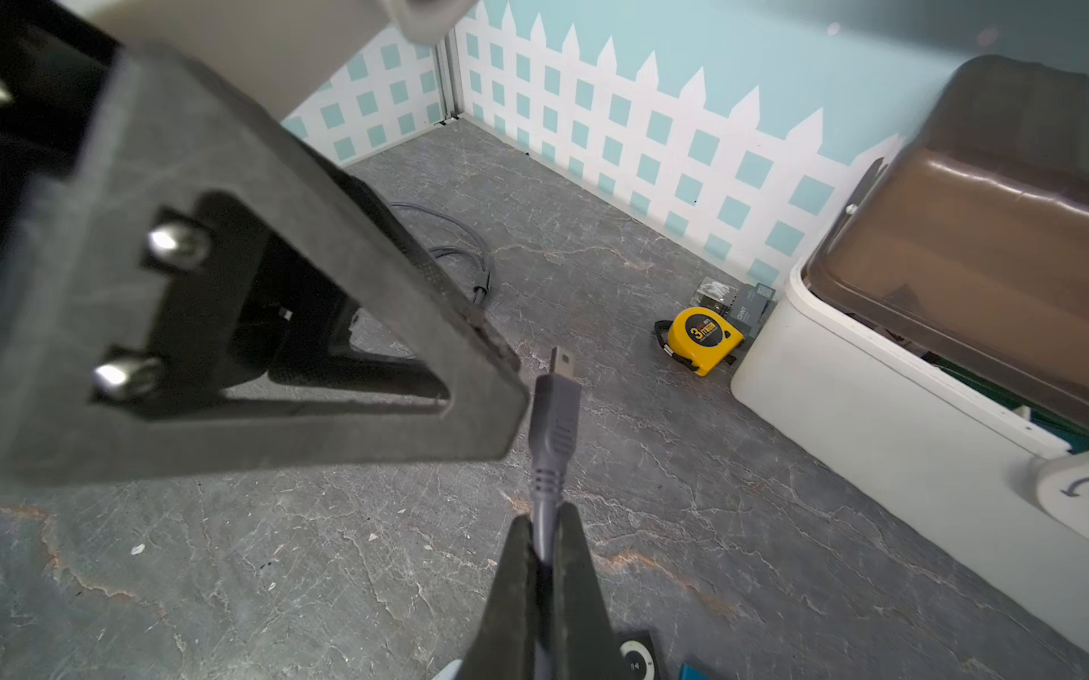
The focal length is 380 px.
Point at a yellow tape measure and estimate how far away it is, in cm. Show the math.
Pixel: (705, 338)
Endpoints: (675, 360), (715, 312)
Apparent size = sqrt((715 - 675)^2 + (360 - 312)^2) = 62 px
True size: about 6.0 cm
Distance = focal length * true size / apparent size = 380 * 6.0 / 62 = 36.8 cm
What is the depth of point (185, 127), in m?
0.057
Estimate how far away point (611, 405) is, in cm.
34.1
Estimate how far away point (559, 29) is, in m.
0.488
